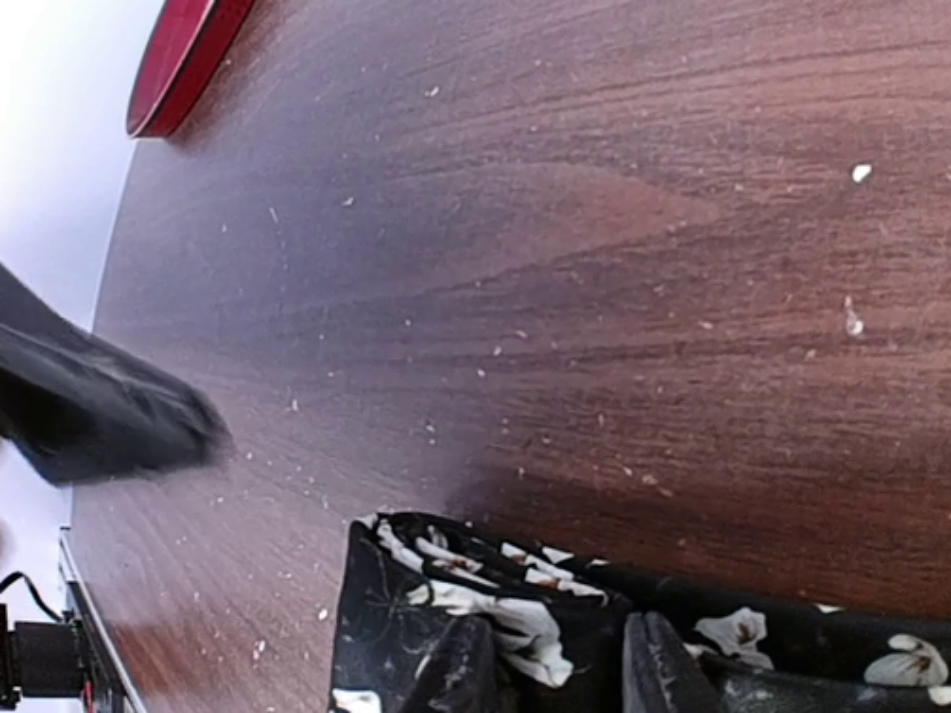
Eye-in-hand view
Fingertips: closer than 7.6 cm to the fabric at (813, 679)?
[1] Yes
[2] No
[1]
